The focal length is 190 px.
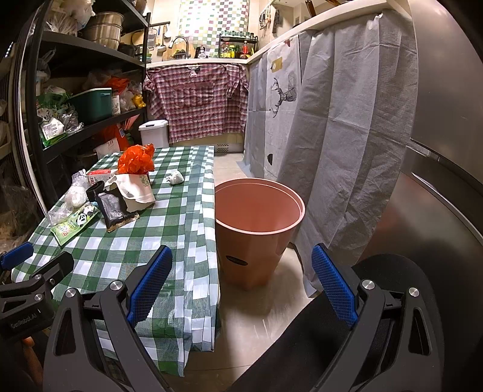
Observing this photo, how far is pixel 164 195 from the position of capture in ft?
1.299

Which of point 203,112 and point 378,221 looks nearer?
point 378,221

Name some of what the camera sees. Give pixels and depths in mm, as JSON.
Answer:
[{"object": "pink bin", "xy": [258, 192], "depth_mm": 570}]

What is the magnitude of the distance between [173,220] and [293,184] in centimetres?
41.1

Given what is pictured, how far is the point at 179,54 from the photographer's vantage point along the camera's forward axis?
1.326m

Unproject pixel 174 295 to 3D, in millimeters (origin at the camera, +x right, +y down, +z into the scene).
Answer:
(-82, 121, 196)

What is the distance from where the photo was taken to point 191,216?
13.16 inches

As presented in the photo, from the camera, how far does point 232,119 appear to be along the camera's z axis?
140.6 cm

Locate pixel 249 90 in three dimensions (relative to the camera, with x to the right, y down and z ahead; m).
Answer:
(0.062, -0.795, 1.220)

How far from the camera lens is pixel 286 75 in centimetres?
58.8

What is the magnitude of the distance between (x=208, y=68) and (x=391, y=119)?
135.9 cm

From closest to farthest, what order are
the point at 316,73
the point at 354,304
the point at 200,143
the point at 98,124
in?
the point at 354,304 → the point at 316,73 → the point at 98,124 → the point at 200,143

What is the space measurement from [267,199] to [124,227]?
409 millimetres

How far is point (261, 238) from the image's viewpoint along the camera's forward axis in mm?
360

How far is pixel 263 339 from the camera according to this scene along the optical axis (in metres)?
0.394

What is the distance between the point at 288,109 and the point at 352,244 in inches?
21.18

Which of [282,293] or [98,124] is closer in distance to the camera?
[282,293]

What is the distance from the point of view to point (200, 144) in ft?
4.944
